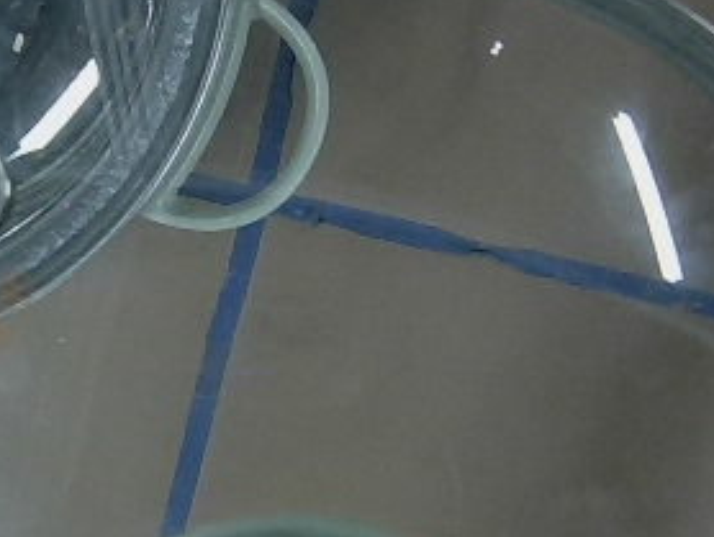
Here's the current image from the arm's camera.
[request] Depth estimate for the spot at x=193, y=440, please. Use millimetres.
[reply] Around 485 mm.
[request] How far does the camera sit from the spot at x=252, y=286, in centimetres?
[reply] It's about 47.3 cm away.
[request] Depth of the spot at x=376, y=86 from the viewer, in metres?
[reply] Depth: 0.460 m.
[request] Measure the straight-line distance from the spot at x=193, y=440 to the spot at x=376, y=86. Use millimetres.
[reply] 161 mm or so.
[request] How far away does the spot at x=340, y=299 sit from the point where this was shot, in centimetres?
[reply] That's 47.8 cm.
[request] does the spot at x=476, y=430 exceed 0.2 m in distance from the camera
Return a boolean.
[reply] true
